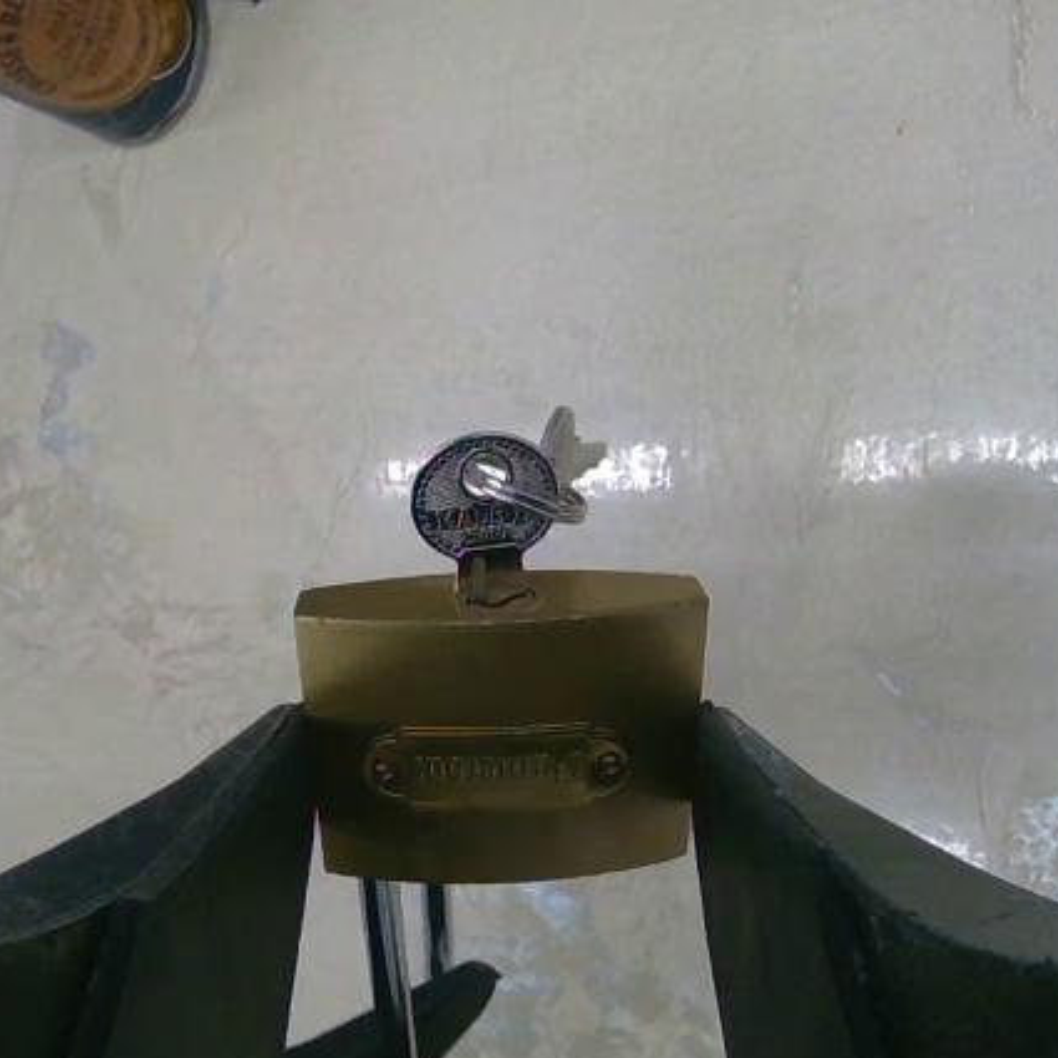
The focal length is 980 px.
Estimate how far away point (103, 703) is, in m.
0.425
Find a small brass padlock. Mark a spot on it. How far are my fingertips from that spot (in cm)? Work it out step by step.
Where the fingertips would meet: at (505, 730), depth ~ 14.9 cm
Small brass padlock: at (504, 715), depth ~ 13.2 cm
Ahead = object depth - fingertip depth = 13.2 - 14.9 = -1.7 cm
Right of the fingertips ~ 0.0 cm
Down from the fingertips ~ -0.4 cm
Straight-line distance = sqrt(ahead**2 + right**2 + down**2) = sqrt((-1.7)**2 + 0.0**2 + (-0.4)**2) = 1.7 cm
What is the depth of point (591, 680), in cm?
13.2
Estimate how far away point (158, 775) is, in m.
0.416
